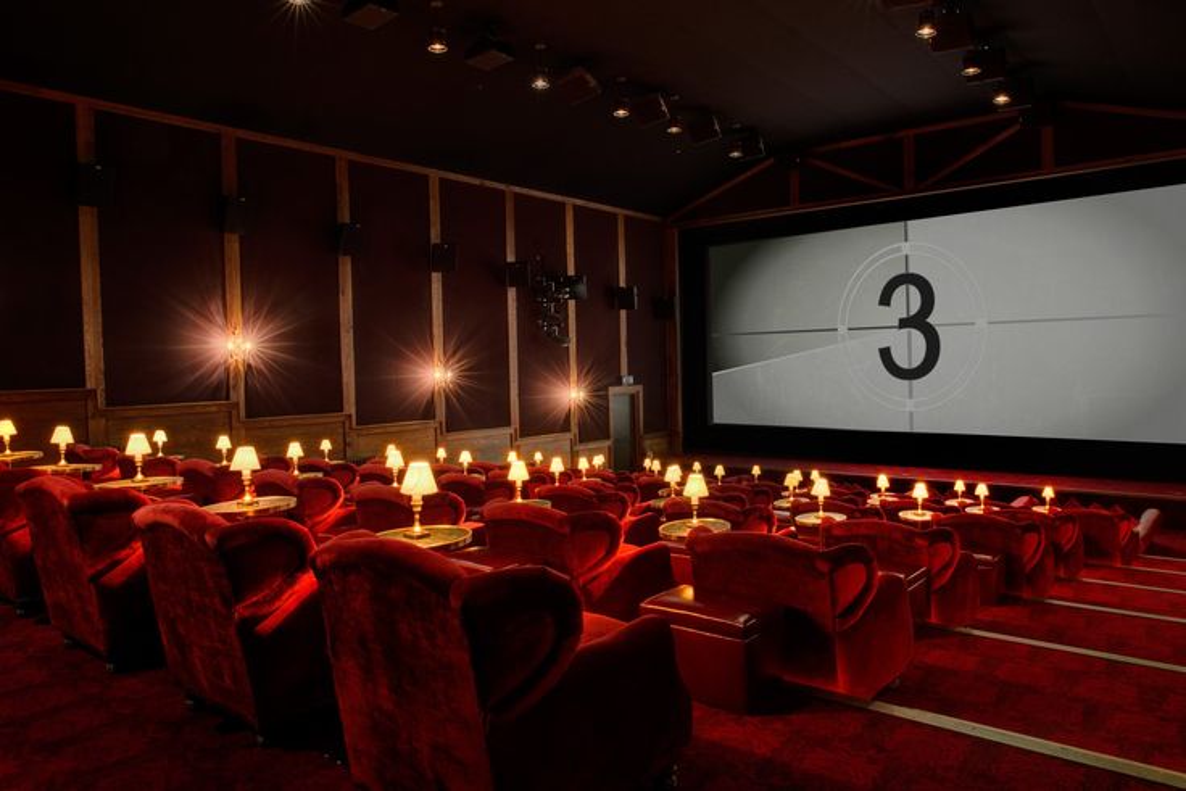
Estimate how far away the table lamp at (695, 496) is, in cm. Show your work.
Opposite edges: (705, 479), (691, 524)
True size ≈ 25.7 cm
Apparent size = √((705 − 691)² + (524 − 479)²) = 47 px
Focal length ≈ 820 px
Depth = focal length × true size / apparent size = 820 × 25.7 / 47 = 448.4 cm
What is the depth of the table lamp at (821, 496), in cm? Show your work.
Opposite edges: (813, 481), (824, 515)
True size ≈ 21.3 cm
Apparent size = √((824 − 813)² + (515 − 481)²) = 36 px
Depth = focal length × true size / apparent size = 820 × 21.3 / 36 = 485.2 cm
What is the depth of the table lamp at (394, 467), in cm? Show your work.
Opposite edges: (387, 445), (398, 482)
True size ≈ 27.5 cm
Apparent size = √((398 − 387)² + (482 − 445)²) = 39 px
Depth = focal length × true size / apparent size = 820 × 27.5 / 39 = 578.2 cm
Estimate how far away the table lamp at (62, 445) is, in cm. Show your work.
Opposite edges: (68, 425), (58, 465)
True size ≈ 31.5 cm
Apparent size = √((68 − 58)² + (465 − 425)²) = 41 px
Depth = focal length × true size / apparent size = 820 × 31.5 / 41 = 630.0 cm
